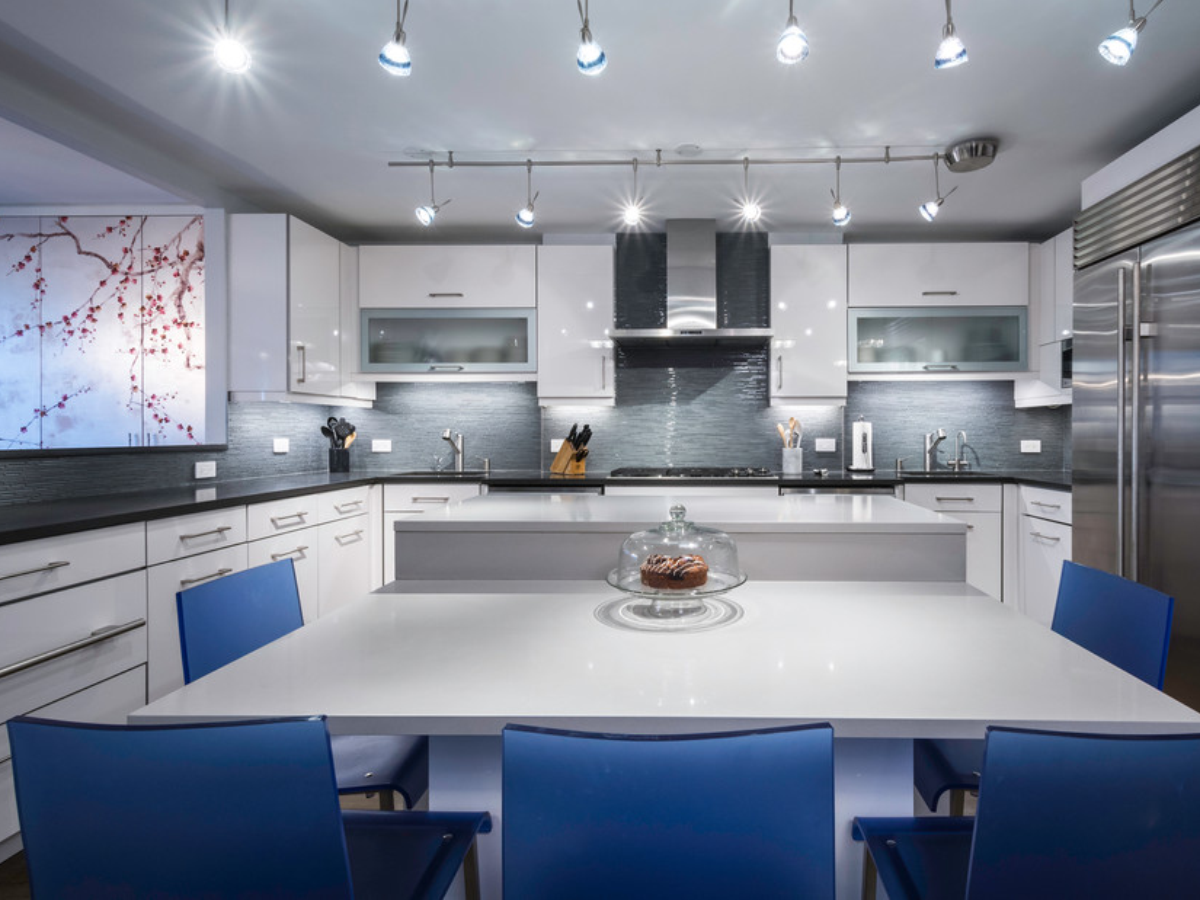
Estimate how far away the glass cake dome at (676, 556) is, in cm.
142.6
